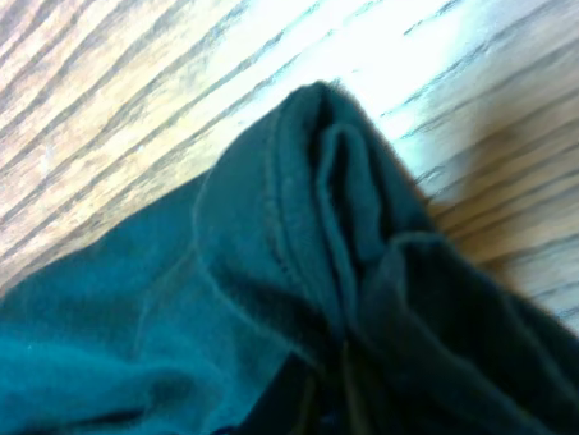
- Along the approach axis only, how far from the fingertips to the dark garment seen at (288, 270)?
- I'd say 9 mm.
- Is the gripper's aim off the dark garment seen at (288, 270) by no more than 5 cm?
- Yes.
